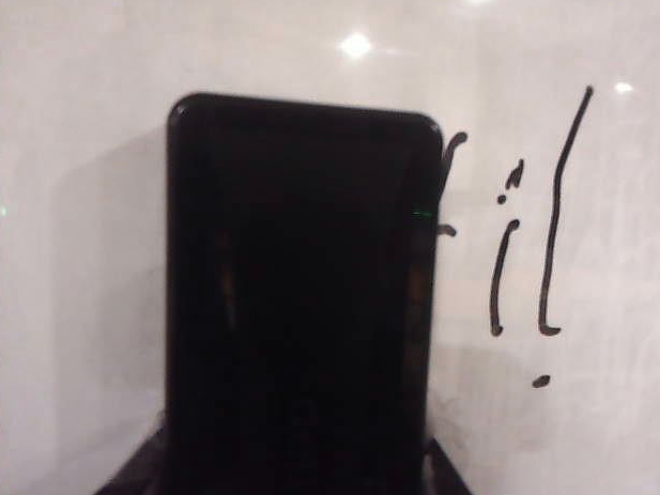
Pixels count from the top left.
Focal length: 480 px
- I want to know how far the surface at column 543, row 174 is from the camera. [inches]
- Maybe 5.3 in.
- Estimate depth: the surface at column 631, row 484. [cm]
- It's 16.2 cm away.
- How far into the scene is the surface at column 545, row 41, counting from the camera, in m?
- Looks like 0.131 m.
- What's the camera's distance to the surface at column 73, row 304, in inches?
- The surface at column 73, row 304 sits about 3.9 in away.
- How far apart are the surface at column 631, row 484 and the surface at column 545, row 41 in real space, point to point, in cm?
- Around 14.7 cm.
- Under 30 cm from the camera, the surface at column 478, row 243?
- Yes.
